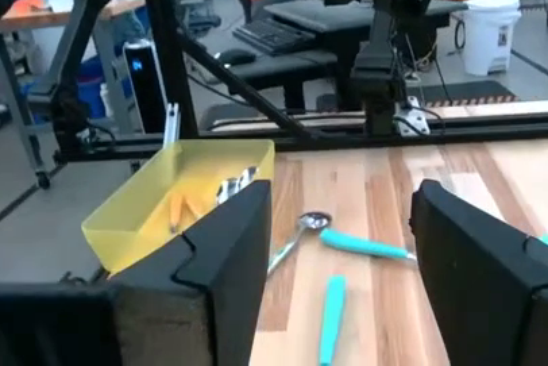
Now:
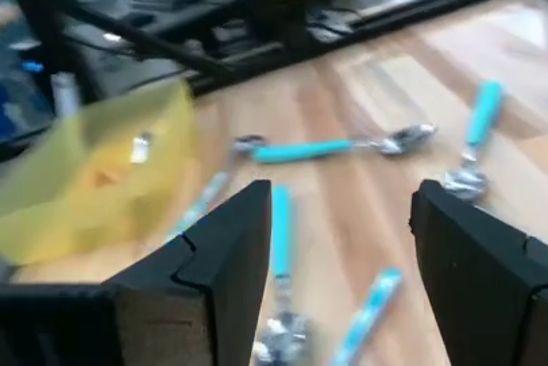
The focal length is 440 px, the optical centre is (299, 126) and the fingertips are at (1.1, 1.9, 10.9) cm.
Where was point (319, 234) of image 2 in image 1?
[363, 332]
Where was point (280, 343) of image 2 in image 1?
out of view
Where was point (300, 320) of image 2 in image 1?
out of view
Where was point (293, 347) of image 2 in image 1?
out of view
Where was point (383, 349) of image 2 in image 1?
out of view
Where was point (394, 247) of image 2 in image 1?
[424, 362]
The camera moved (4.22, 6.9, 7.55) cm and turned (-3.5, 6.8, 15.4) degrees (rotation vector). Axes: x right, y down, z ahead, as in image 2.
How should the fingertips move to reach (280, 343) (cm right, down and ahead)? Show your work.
Match in image 1: out of view, so can't triangulate
Estimated depth ~ 26.5 cm
Right of the camera = (x - centre x) * depth / focal length = (280 - 299) * 26.5 / 440 = -1.1 cm
Down from the camera = (y - centre y) * depth / focal length = (343 - 126) * 26.5 / 440 = 13.1 cm
From the fingertips = (right, down, depth) - fingertips = (-1.1, 13.1, 26.5) - (1.1, 1.9, 10.9) = (-2.2, 11.2, 15.6) cm
Between the fingers? no
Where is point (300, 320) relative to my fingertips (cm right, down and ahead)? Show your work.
Match in image 1: out of view, so can't triangulate
Estimated depth ~ 28.4 cm
Right of the camera = (x - centre x) * depth / focal length = (300 - 299) * 28.4 / 440 = 0.1 cm
Down from the camera = (y - centre y) * depth / focal length = (320 - 126) * 28.4 / 440 = 12.5 cm
From the fingertips = (right, down, depth) - fingertips = (0.1, 12.5, 28.4) - (1.1, 1.9, 10.9) = (-1.0, 10.6, 17.5) cm
Between the fingers? no
